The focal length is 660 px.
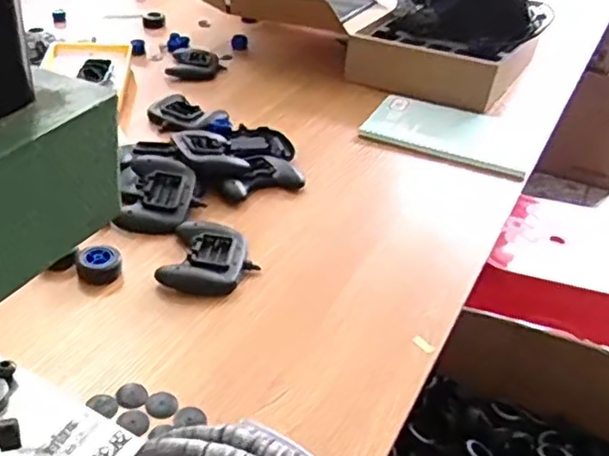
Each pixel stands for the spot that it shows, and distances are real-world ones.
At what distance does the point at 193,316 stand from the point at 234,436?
37.0cm

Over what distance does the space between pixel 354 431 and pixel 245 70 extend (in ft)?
3.204

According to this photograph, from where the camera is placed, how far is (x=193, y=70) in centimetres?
133.3

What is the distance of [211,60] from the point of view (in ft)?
4.467

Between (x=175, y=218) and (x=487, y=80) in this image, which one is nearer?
(x=175, y=218)

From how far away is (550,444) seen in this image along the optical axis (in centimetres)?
108.9

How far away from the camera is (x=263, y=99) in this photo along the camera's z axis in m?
1.389

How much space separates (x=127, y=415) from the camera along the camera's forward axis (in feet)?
1.928

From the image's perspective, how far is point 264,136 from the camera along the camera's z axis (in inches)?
44.21

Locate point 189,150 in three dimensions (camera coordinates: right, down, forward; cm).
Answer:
(-17.5, -11.4, 96.8)

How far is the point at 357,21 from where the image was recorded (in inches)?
62.38

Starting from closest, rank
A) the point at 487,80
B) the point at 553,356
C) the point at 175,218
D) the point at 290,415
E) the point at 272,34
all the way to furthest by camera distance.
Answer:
the point at 290,415 < the point at 175,218 < the point at 553,356 < the point at 487,80 < the point at 272,34

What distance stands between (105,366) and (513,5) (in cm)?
123.1

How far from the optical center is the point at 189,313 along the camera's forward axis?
72.4cm

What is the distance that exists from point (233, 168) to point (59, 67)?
21.31 inches

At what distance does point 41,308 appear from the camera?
711 millimetres

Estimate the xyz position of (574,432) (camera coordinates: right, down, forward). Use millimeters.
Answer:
(449, 349, 1172)

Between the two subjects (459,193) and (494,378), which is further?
(494,378)

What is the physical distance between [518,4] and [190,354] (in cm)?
120.0

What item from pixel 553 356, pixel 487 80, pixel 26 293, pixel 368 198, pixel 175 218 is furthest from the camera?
pixel 487 80

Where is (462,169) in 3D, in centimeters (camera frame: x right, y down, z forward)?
(24.9, -9.3, 112.0)

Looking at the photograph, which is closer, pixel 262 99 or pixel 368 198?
pixel 368 198

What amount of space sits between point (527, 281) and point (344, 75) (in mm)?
570
